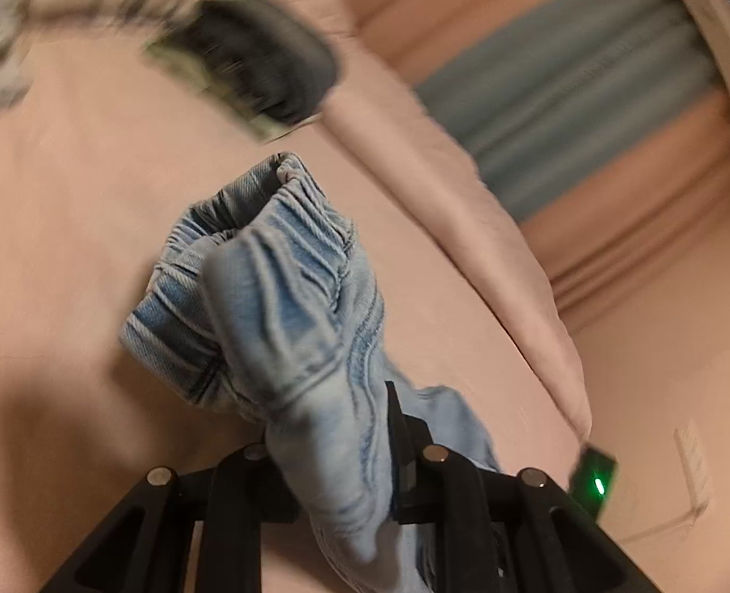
Q: Which is nearer in depth, the jeans at pixel (288, 302) or the surface at (155, 134)? Answer in a sentence.
A: It's the jeans at pixel (288, 302).
Q: Which has the lower depth value, the surface at (354, 90) or the surface at (376, 239)? Tell me briefly.
A: Looks like the surface at (376, 239).
Q: For this photo, is the surface at (163, 491) or the surface at (339, 161) closer to the camera? Tell me briefly.
A: The surface at (163, 491), I think.
Q: Under 2000 mm from the camera, the surface at (477, 143)?
A: yes
Q: From the camera, how far is the surface at (117, 166)? In mm, please. Tell me briefly.
A: Roughly 173 mm from the viewpoint.
Q: Tell me the distance between the jeans at pixel (288, 302) and the surface at (163, 491). In mm, please. Tell me briefly.
A: Best guess: 55 mm.
Q: What is the true 3D distance from the surface at (376, 239) to the surface at (354, 90)? In mm, please. Tell me briefly.
A: Best guess: 329 mm.
